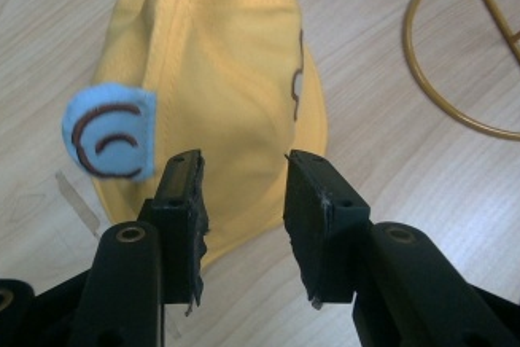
Do you know how wide the light blue ear is?
Around 3.6 cm.
From the camera, how far is the light blue ear?
Around 13.6 cm.
